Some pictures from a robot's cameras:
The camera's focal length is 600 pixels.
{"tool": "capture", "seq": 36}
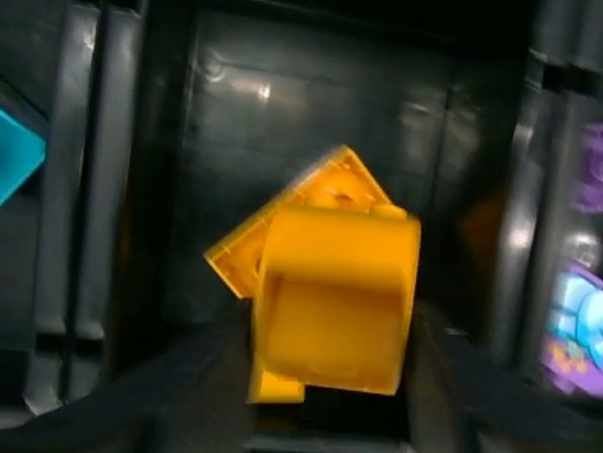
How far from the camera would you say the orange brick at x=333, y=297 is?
Seen from the camera, the orange brick at x=333, y=297 lies at a depth of 12.6 cm.
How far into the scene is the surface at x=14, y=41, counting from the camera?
The surface at x=14, y=41 lies at roughly 22.1 cm from the camera.
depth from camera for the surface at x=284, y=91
The z-distance from the camera to the surface at x=284, y=91 is 22.7 cm.
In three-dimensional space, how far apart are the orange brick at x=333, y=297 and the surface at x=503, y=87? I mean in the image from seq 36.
The segment joining the orange brick at x=333, y=297 and the surface at x=503, y=87 has a length of 9.2 cm.
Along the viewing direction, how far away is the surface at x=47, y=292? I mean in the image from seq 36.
Seen from the camera, the surface at x=47, y=292 lies at a depth of 15.2 cm.
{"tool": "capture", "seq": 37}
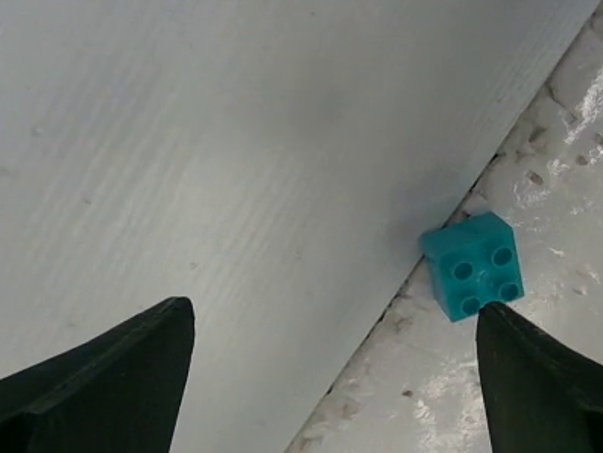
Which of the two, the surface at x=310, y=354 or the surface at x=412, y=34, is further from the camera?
Between the surface at x=412, y=34 and the surface at x=310, y=354, the one that lies farther from the camera is the surface at x=310, y=354.
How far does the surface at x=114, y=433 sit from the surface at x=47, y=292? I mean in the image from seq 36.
The distance from the surface at x=47, y=292 to the surface at x=114, y=433 is 9.3 cm.
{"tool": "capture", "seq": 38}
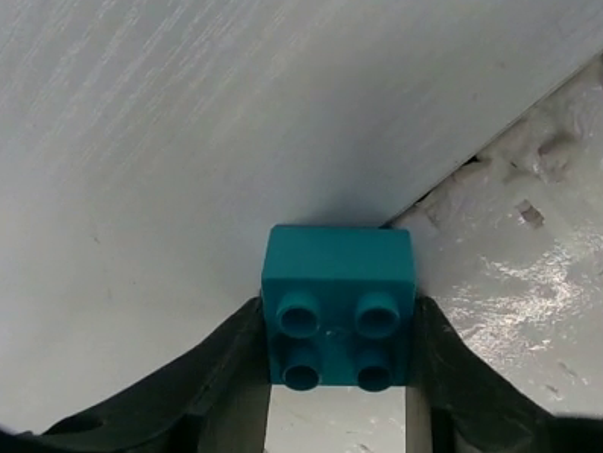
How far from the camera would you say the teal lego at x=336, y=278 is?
From the viewpoint of this photo, the teal lego at x=336, y=278 is 12.1 cm away.
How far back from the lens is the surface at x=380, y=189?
The camera's distance to the surface at x=380, y=189 comes out to 13.0 cm.
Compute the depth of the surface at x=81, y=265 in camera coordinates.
The estimated depth of the surface at x=81, y=265 from the camera is 14.3 cm.
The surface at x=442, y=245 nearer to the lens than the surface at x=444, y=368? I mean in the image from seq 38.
no
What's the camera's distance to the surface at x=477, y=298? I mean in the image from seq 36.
Looking through the camera, the surface at x=477, y=298 is about 17.0 cm away.
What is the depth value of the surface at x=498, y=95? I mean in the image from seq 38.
The surface at x=498, y=95 is at a depth of 11.7 cm.
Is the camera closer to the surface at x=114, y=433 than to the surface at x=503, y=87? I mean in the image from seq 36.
yes
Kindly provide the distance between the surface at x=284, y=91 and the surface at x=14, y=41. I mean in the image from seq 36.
A string stretched from the surface at x=284, y=91 to the surface at x=14, y=41 would measure 9.7 cm.
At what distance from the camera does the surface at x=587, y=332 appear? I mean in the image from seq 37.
The depth of the surface at x=587, y=332 is 27.3 cm.
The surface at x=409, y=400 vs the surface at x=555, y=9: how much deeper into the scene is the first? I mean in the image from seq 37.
Relative to the surface at x=555, y=9, the surface at x=409, y=400 is further back by 5.7 cm.
